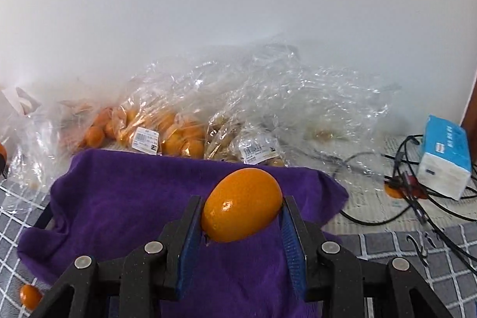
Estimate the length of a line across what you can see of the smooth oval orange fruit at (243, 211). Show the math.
Actual span ≈ 3.0 cm
Opposite edges: (224, 178), (255, 233)
Span in pixels = √((255 - 224)² + (233 - 178)²) = 63 px
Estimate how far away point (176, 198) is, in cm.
28.9
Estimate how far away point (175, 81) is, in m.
0.363
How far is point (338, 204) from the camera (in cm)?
26.9
